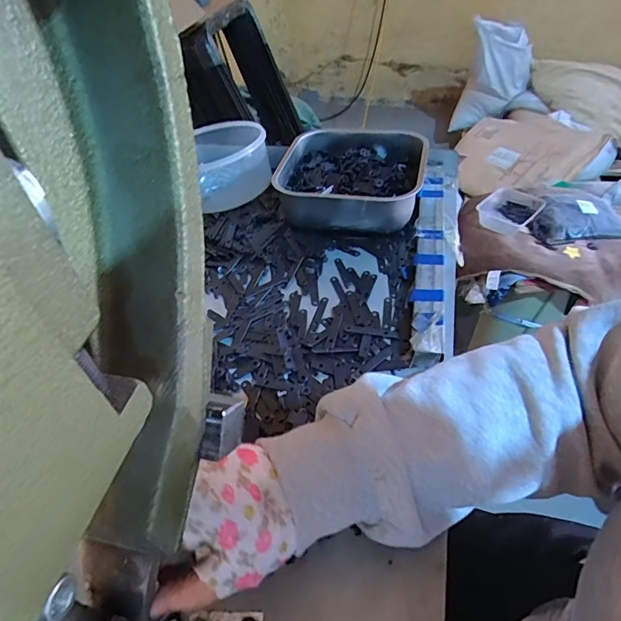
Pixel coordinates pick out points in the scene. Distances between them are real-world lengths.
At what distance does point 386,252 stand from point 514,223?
62.1cm

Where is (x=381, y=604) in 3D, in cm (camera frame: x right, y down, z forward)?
(4.6, 19.0, 29.4)

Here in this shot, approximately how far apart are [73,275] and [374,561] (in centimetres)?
29.2

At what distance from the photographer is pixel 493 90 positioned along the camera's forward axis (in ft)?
6.82

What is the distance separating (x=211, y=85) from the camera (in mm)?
1461

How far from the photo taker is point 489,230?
996 millimetres

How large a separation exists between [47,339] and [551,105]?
7.896 feet

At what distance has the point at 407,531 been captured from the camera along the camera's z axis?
0.26 m

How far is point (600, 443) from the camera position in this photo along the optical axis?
0.29 m

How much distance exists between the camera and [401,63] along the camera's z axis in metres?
2.54

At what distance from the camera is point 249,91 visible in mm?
1792

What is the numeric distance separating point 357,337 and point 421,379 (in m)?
0.13

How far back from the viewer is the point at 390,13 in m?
2.15

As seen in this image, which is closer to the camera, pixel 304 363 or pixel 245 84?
pixel 304 363

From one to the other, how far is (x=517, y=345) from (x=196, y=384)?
9.29 inches

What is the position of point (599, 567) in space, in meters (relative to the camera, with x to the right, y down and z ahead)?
(0.173, 0.154, 0.273)

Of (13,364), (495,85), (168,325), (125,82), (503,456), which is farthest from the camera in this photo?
(495,85)

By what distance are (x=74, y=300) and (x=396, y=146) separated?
1.916 ft

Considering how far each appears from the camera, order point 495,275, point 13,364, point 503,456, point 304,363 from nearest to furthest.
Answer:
point 13,364
point 503,456
point 304,363
point 495,275

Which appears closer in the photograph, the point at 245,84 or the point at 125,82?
the point at 125,82

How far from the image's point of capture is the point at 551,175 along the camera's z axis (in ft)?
5.90

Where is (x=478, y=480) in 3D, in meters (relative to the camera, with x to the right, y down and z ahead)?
(0.104, 0.105, 0.282)

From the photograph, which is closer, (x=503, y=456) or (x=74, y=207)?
(x=74, y=207)
